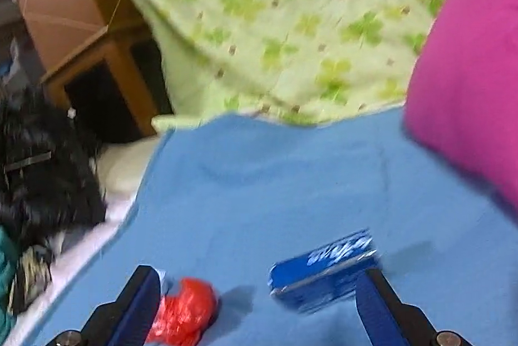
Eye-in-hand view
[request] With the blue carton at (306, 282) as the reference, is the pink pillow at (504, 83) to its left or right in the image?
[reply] Right.
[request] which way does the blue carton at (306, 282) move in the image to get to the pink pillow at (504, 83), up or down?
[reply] Up.
